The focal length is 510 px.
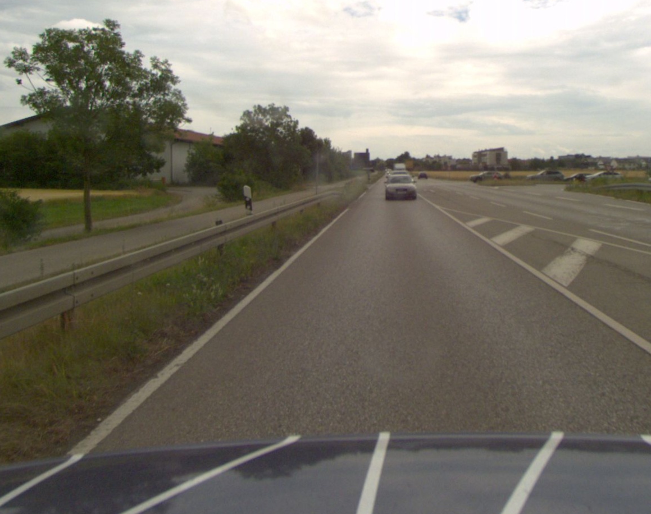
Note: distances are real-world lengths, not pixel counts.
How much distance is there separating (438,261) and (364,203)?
57.8 ft

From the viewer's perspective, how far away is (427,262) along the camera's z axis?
9.39 meters

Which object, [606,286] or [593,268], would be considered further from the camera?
[593,268]

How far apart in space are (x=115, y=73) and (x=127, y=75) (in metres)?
0.71

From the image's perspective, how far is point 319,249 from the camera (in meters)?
11.4

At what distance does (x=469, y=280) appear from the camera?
769cm

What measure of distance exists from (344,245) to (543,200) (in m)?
16.1

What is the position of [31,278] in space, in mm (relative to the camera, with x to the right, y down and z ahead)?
(-5127, 290, 9977)

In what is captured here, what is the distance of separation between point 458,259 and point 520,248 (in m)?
1.82

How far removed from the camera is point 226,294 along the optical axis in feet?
20.7

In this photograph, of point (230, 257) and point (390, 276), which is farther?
point (230, 257)

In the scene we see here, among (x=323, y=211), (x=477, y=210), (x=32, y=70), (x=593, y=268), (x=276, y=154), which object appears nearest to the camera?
(x=593, y=268)

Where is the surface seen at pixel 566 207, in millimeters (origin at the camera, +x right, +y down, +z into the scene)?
(9839, -1936, 19632)

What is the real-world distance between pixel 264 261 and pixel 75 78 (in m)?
9.45

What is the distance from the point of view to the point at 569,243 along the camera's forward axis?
1076cm

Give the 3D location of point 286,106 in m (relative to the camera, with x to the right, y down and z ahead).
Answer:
(-3.70, -15.18, 50.51)

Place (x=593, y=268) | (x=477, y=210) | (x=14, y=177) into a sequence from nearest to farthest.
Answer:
(x=593, y=268) < (x=477, y=210) < (x=14, y=177)

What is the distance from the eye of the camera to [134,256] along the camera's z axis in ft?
39.5

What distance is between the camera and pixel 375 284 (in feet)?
25.6

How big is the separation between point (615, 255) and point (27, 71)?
16202mm

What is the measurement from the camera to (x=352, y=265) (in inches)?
370

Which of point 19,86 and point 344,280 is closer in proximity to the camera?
point 344,280

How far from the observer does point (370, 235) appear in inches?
526
